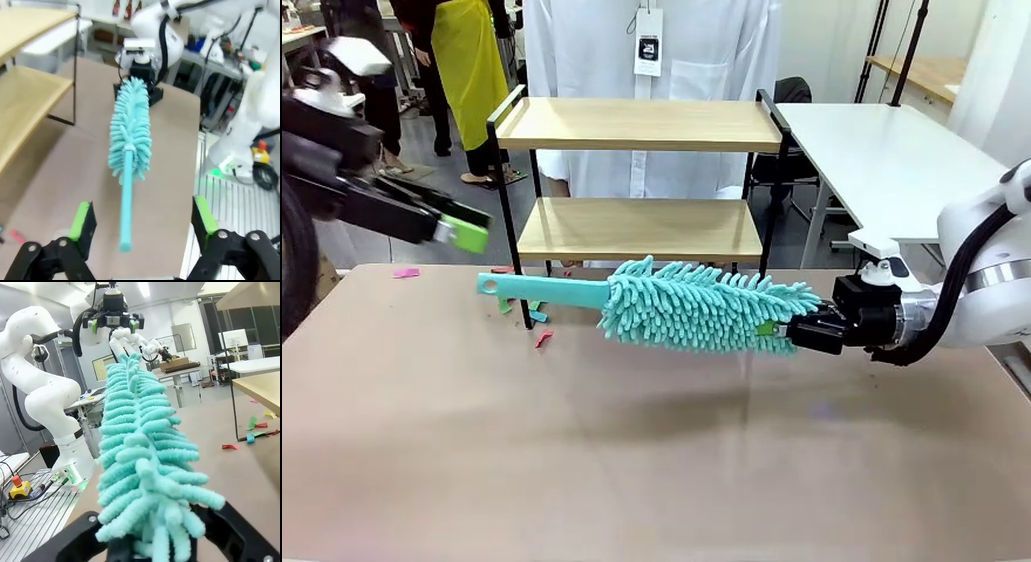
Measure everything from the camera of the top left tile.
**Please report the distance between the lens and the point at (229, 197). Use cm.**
Depth: 75.7 cm.

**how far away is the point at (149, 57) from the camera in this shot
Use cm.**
Depth: 55.9 cm.

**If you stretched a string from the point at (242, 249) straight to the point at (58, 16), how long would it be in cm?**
My estimate is 44.1 cm.

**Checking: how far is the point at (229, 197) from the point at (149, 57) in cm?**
Looks like 58.7 cm.

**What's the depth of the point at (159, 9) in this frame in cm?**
About 55.5 cm.

